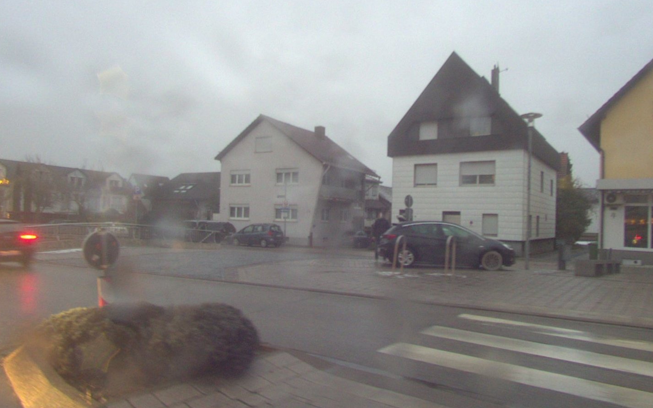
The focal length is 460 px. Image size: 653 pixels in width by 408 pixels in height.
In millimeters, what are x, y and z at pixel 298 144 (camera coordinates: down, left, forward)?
(-4490, 2150, 35165)

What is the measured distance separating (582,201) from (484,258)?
36.5 metres

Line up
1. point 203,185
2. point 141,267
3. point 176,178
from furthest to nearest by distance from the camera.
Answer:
point 176,178 → point 203,185 → point 141,267

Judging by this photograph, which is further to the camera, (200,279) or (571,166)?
(571,166)

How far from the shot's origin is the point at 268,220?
3628 cm

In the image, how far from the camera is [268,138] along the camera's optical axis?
36661 millimetres

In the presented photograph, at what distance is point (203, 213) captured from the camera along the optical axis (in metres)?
54.2

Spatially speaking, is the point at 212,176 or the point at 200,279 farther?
the point at 212,176

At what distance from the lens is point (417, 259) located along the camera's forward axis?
13.9 metres

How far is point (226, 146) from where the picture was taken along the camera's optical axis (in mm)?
38164

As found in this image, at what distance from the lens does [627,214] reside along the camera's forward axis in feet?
74.6

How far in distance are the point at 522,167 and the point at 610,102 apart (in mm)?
5592

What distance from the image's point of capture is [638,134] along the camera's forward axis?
22.5m

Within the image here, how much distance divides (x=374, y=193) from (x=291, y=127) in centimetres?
1252

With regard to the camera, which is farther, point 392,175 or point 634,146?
point 392,175

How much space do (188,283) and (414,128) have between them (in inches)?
923

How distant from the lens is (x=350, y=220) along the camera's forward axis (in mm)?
40378

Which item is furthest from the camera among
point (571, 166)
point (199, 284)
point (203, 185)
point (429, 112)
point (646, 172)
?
point (203, 185)

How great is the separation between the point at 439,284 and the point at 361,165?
33.2m

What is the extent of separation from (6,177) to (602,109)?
6879 centimetres

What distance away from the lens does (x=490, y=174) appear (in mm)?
28211

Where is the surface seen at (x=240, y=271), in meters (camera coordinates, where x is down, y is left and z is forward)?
(1.82, 2.40, 12.68)

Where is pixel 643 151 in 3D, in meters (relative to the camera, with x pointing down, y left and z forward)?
(-2.50, -15.49, 22.39)
